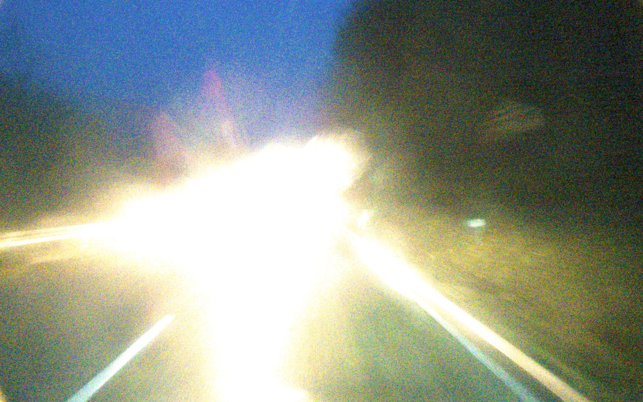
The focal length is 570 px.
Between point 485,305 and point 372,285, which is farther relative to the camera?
point 372,285

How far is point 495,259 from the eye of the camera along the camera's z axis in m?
11.2

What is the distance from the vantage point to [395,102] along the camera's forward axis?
3384 centimetres

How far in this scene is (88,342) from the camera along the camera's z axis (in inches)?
236

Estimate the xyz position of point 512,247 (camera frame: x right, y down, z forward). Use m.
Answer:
(3.75, 0.87, 11.31)

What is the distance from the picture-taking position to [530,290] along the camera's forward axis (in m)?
8.75

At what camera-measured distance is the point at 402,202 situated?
102ft

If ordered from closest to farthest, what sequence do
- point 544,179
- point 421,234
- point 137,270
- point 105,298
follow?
point 105,298 → point 137,270 → point 544,179 → point 421,234

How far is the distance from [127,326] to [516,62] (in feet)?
48.0

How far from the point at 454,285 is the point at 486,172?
995 cm

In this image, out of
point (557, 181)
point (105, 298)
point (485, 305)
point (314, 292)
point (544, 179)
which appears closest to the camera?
point (485, 305)

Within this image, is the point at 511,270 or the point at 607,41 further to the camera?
the point at 607,41

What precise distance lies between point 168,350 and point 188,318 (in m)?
1.50

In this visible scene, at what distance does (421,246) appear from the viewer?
16.1 metres

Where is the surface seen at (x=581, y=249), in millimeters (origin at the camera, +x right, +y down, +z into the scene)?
(4131, 732, 9141)

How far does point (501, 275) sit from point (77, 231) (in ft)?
34.7

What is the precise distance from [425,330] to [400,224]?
53.7ft

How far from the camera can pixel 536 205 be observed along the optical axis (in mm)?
12796

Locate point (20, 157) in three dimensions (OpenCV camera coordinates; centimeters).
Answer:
(-2247, -313, 4288)

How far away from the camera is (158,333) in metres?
6.40

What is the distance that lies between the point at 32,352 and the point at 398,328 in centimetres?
385

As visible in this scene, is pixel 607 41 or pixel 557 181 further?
pixel 557 181

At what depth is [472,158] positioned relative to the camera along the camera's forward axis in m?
21.7
